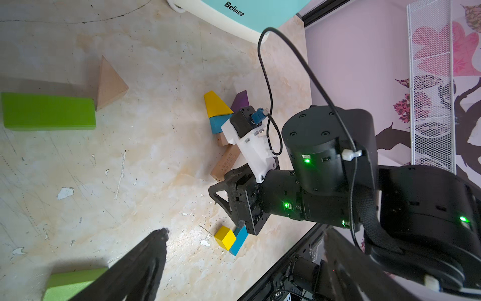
Query: To point the jaws dead-on at the tan wedge, how much should they move horizontally and vertically in the gripper's own frame?
Result: 6.0 inches left, 2.3 inches up.
Query: Is the green bar located at the right of the gripper, in this picture? (Y/N)
Result: N.
Query: Work out whether, in its camera frame, the gripper shifts up or down to point straight at the green bar.
Result: Up.
Query: What's the approach distance from the fingertips to the green bar?
Result: 3.7 inches.
